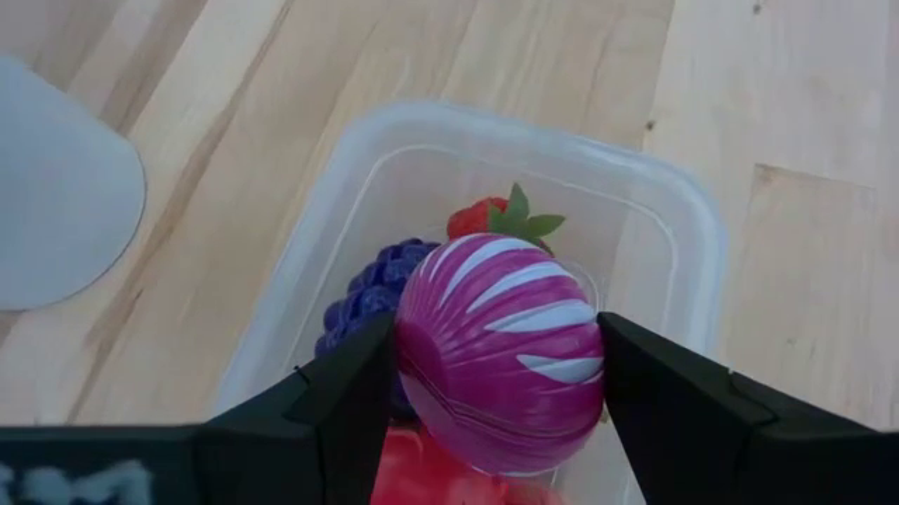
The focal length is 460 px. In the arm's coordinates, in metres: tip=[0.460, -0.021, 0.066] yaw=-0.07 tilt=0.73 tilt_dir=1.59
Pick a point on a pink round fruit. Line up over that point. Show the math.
Pink round fruit: pixel (497, 330)
Going straight down, the gripper lands at: (493, 332)
Error right in the image ≈ 0.000 m
Error up in the image ≈ -0.004 m
Image right, in the arm's axes = (cos(yaw), sin(yaw)) = (cos(-0.07), sin(-0.07)) = (0.998, -0.070)
Image up, in the arm's axes = (-sin(yaw), cos(yaw)) = (0.070, 0.998)
Move = error right * image right + error up * image up = 0.000 * (0.998, -0.070) + (-0.004) * (0.070, 0.998) = (0.000, -0.004) m
New position = tip + move = (0.460, -0.021) + (0.000, -0.004) = (0.460, -0.025) m
Distance to move = sqrt(0.000^2 + (-0.004)^2) = 0.004 m
Lined up before the move (within 0.02 m)? 0.004 < 0.02, so yes
